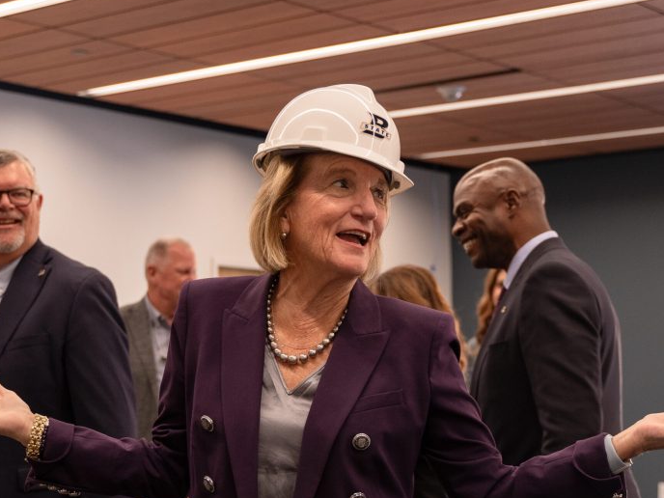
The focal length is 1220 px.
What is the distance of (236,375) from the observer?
7.22 feet

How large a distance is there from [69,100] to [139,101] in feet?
1.76

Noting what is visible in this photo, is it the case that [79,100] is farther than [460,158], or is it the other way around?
[460,158]

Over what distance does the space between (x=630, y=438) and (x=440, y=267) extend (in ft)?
34.9

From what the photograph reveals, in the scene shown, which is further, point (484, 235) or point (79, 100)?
point (79, 100)

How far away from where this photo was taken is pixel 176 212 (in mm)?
9821

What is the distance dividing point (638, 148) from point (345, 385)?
9652 millimetres

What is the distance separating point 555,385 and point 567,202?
890 cm

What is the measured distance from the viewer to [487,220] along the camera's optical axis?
391cm

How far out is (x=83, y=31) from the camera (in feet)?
23.6

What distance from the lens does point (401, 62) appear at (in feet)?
25.9

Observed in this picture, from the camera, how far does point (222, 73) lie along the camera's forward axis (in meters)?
8.28

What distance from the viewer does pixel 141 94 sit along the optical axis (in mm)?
8983

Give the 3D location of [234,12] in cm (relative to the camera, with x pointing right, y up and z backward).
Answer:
(-54, 132, -676)

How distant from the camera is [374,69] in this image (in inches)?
319

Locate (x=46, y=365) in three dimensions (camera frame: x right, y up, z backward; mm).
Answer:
(-811, -331, -3454)

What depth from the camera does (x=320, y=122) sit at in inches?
88.2

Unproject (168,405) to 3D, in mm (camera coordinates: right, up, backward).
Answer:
(-313, -300, -2329)

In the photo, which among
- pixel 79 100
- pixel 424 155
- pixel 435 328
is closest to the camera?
pixel 435 328

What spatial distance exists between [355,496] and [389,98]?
7128 millimetres

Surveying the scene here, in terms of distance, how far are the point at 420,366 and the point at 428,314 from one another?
11 centimetres

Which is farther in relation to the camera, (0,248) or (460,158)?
(460,158)

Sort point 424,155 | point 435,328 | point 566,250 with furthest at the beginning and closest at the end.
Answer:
point 424,155 → point 566,250 → point 435,328
